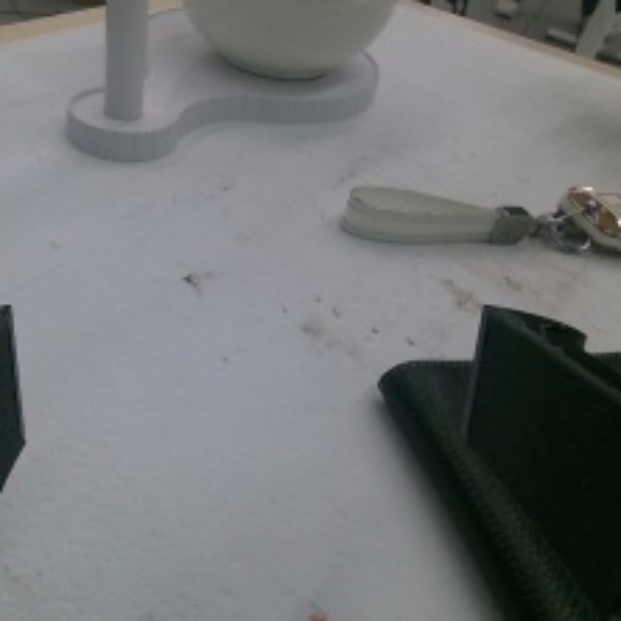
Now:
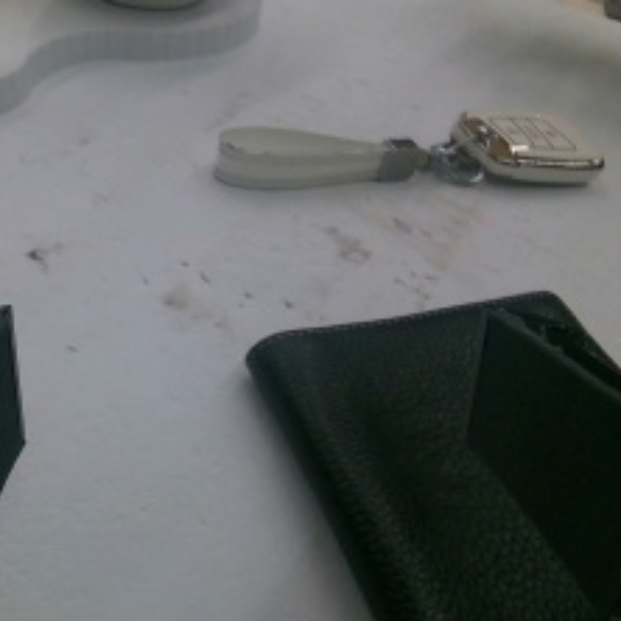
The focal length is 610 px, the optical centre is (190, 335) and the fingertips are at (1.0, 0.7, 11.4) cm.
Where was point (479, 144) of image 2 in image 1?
[588, 216]
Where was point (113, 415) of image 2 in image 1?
[262, 418]
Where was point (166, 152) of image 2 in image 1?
[297, 203]
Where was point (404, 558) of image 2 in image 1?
[531, 557]
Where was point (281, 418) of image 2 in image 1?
[411, 435]
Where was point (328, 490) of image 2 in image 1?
[460, 497]
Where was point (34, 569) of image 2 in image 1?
[201, 535]
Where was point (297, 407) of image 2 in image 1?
[430, 423]
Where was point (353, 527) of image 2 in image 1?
[484, 529]
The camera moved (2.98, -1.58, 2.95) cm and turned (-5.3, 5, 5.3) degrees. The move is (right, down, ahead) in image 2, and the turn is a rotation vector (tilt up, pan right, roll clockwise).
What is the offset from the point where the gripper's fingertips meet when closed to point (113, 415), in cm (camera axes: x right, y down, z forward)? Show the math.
Same point in image 1: (262, 418)
Lens distortion: small
With the camera's turn undone = (262, 418) rotated by (5.3, -5, -5.3) degrees = (213, 356)
Disparity in x = 213 - 113 = 100 px
Pixels from centre = 213 - 190 = 23 px
Depth = (focal length * move right - pixels from centre * move ahead) / disparity = (610 * 2.98 - 23 * 2.95) / 100 = (1817.8 - 67.85) / 100 = 1749.95 / 100 = 17.5 cm
Right of the camera = (x - centre x) * depth / focal length = (113 - 190) * 17.5 / 610 = -2.2 cm
Down from the camera = (y - centre y) * depth / focal length = (415 - 335) * 17.5 / 610 = 2.3 cm
Offset = (right, down, depth) - fingertips = (-2.2, 2.3, 17.5) - (1.0, 0.7, 11.4) = (-3.2, 1.6, 6.1) cm
Would closing now pinch that exact spot? no
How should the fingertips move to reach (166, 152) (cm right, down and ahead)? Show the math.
Same point in image 1: (297, 203)
Lens distortion: small
With the camera's turn undone = (297, 203) rotated by (5.3, -5, -5.3) degrees = (229, 137)
Disparity in x = 229 - 166 = 63 px
Pixels from centre = 229 - 190 = 39 px
Depth = (focal length * move right - pixels from centre * move ahead) / disparity = (610 * 2.98 - 39 * 2.95) / 63 = (1817.8 - 115.05) / 63 = 1702.75 / 63 = 27.0 cm
Right of the camera = (x - centre x) * depth / focal length = (166 - 190) * 27.0 / 610 = -1.1 cm
Down from the camera = (y - centre y) * depth / focal length = (152 - 335) * 27.0 / 610 = -8.1 cm
Offset = (right, down, depth) - fingertips = (-1.1, -8.1, 27.0) - (1.0, 0.7, 11.4) = (-2.1, -8.8, 15.6) cm
Would closing now pinch that exact spot? no
